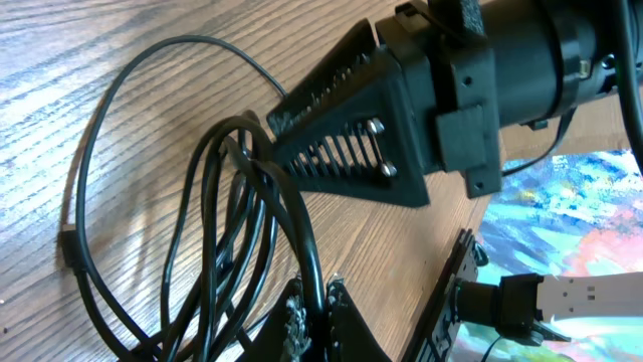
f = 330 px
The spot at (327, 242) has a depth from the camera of 36.1 cm.
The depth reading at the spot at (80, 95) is 20.7 cm.
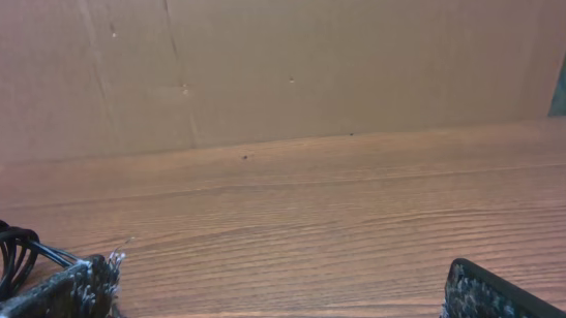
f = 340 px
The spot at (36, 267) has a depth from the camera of 38.3 cm.
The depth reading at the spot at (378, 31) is 55.1 cm.
